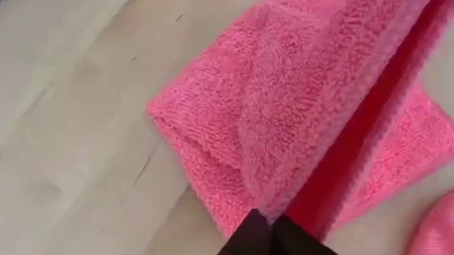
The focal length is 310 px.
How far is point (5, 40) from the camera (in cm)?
17.4
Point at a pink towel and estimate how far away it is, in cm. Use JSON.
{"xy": [339, 99], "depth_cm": 9.3}
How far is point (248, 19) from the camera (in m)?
0.179
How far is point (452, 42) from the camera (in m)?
0.200
